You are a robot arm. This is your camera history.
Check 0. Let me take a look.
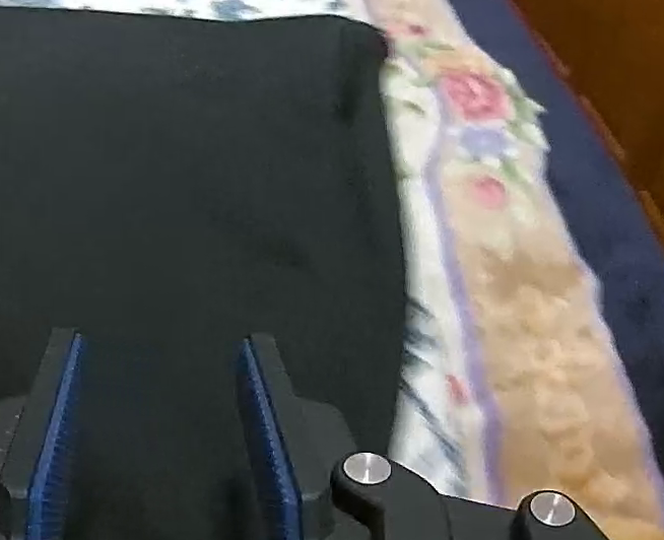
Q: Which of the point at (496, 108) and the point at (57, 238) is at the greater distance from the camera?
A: The point at (496, 108).
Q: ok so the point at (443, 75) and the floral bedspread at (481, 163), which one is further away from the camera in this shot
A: The point at (443, 75).
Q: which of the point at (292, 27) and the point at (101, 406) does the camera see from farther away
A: The point at (292, 27).
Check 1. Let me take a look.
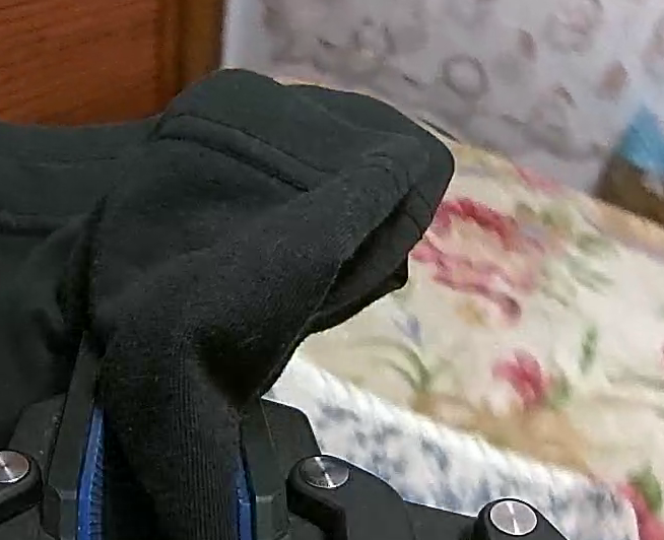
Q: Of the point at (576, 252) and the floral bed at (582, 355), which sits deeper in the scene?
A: The point at (576, 252).
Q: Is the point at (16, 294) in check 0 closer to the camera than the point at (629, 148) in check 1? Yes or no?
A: Yes.
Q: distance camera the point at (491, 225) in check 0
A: 64.8 cm.
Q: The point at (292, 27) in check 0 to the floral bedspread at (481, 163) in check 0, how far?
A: 44.9 cm.
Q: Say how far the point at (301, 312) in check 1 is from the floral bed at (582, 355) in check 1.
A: 85.8 cm.
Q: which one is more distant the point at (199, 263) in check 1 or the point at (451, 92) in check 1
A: The point at (451, 92) in check 1.
